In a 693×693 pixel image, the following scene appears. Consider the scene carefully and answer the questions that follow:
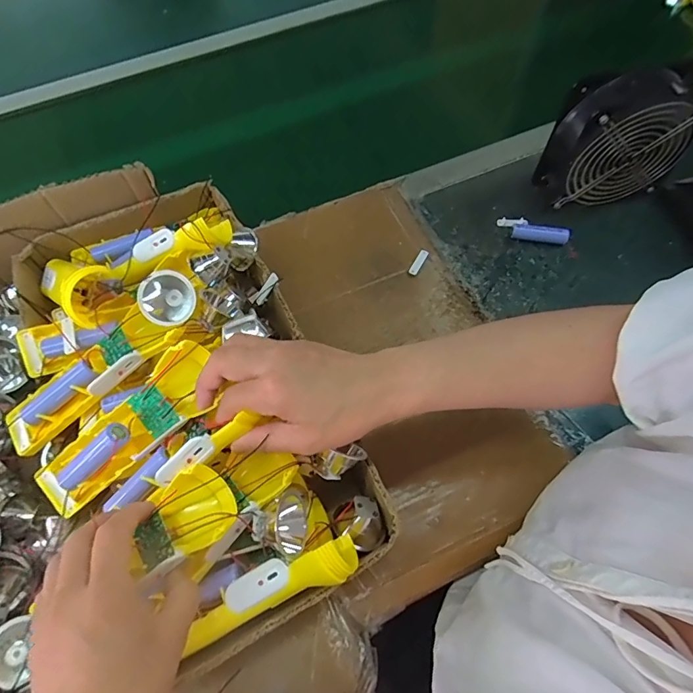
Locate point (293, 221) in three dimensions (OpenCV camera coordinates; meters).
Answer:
(-0.066, -0.154, 0.566)

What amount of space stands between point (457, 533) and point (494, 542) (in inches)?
1.27

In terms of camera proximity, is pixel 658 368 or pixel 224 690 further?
pixel 224 690

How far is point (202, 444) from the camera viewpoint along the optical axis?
0.309 m

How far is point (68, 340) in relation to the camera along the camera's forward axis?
374 millimetres

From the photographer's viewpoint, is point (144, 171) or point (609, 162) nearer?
point (144, 171)

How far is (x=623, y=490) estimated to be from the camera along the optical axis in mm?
276

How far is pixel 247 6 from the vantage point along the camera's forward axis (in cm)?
147.9

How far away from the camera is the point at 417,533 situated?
0.416 m

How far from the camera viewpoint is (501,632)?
275 millimetres

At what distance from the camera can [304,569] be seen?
0.978 feet

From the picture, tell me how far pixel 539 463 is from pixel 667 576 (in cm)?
22.7

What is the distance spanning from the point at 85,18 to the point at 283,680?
111.3 centimetres

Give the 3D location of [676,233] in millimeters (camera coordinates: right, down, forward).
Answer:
(373, -128, 517)

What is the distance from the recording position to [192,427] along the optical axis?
0.330m

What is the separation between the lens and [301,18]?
1.431m

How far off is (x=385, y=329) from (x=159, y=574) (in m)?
0.316

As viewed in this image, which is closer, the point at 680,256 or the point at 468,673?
the point at 468,673

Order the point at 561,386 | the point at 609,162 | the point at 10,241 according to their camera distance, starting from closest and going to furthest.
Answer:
the point at 561,386
the point at 10,241
the point at 609,162

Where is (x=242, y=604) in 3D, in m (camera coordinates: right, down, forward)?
(-0.069, 0.172, 0.304)

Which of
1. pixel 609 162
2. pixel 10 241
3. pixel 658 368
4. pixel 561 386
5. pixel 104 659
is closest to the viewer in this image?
pixel 104 659

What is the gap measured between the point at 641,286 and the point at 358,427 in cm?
40.0

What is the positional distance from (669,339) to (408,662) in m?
0.439
